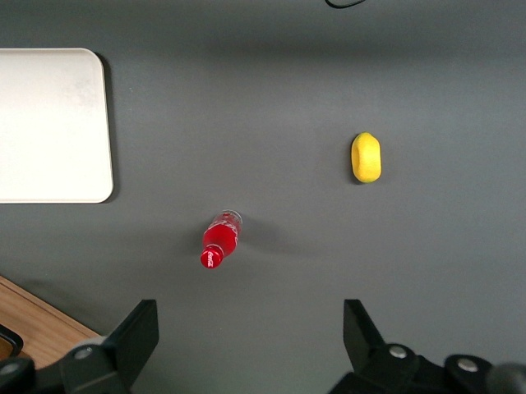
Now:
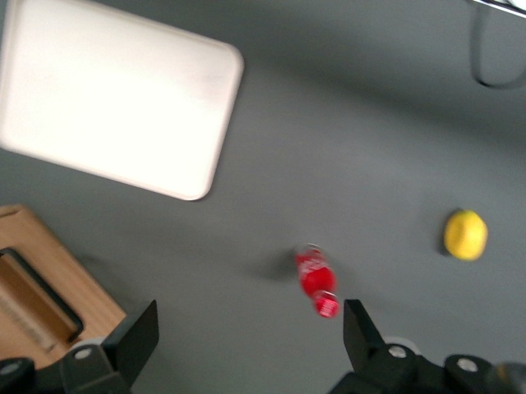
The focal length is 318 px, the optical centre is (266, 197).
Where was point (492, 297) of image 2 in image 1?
[420, 211]
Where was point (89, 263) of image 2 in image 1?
[34, 287]
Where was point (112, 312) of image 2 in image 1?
[65, 325]
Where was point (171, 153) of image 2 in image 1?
[70, 163]
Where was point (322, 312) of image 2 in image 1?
[208, 264]
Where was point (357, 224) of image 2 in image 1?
[262, 179]
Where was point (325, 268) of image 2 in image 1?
[219, 225]
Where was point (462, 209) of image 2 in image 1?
[357, 134]
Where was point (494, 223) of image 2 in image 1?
[396, 139]
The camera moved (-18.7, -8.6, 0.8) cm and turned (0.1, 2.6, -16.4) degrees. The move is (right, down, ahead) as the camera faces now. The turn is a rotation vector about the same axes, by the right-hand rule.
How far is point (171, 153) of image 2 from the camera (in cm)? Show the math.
In image 1: (70, 163)
Lens distortion: small
With the camera's turn undone = (70, 163) rotated by (-0.1, -2.6, 16.4) degrees = (68, 105)
Disparity in x = 68 − 171 = -103 px
Pixels from centre = 68 − 266 = -198 px
Depth = (focal length × move right − pixels from centre × move ahead) / disparity = (318 × (-18.7) − (-198) × 0.8) / (-103) = (-5946.6 − (-158.4)) / (-103) = -5788.2 / (-103) = 56.2 cm
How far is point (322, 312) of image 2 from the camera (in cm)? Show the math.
In image 1: (208, 264)
Lens distortion: small
With the camera's turn undone = (208, 264) rotated by (-0.1, -2.6, 16.4) degrees = (176, 244)
Disparity in x = 176 − 322 = -146 px
Pixels from centre = 176 − 266 = -90 px
Depth = (focal length × move right − pixels from centre × move ahead) / disparity = (318 × (-18.7) − (-90) × 0.8) / (-146) = (-5946.6 − (-72)) / (-146) = -5874.6 / (-146) = 40.2 cm
